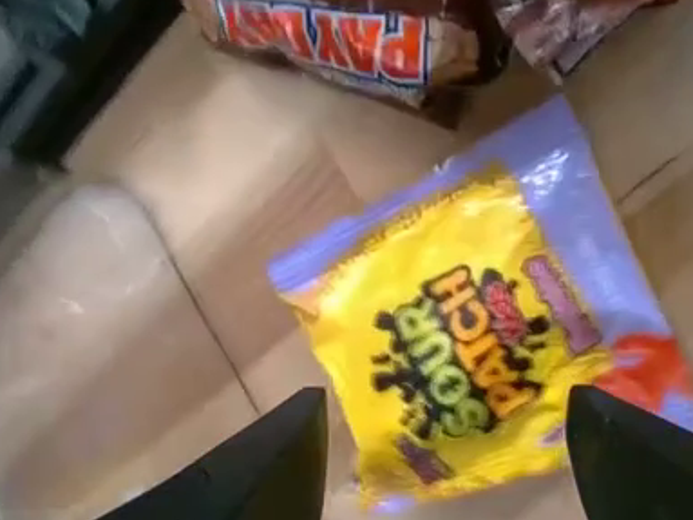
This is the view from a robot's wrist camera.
For the fingers to line up with the yellow candy packet at (471, 354), the hand should shift 0.6 centimeters right.
For the fingers to line up with the orange-lettered bar at (326, 29), the hand should shift 2.7 centimeters left.
